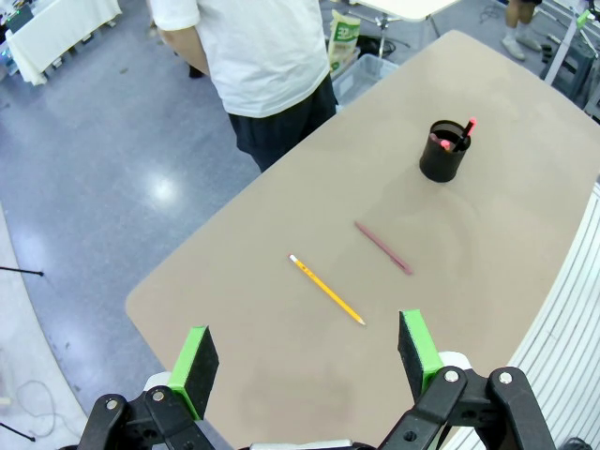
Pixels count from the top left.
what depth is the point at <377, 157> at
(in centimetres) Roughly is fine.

69 cm.

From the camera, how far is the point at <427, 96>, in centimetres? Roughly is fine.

76 cm.

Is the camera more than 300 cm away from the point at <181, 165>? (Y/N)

N.

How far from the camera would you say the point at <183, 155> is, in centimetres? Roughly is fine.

196 cm.

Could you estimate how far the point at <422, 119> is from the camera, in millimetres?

730 mm.

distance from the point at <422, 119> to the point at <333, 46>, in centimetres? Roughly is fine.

134 cm.

